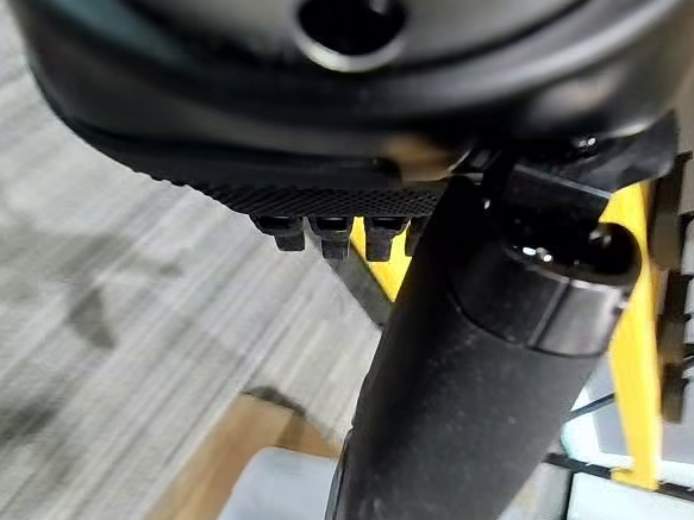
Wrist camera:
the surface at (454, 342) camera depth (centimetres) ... 7.0
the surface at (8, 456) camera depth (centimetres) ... 48.1
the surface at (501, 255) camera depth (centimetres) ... 6.1
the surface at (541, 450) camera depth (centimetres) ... 7.6
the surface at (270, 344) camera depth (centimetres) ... 77.7
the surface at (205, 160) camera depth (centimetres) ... 6.8
